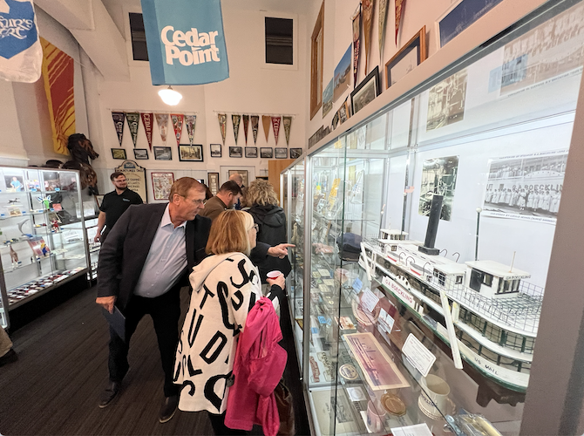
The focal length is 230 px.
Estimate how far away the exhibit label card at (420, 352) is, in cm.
71.8
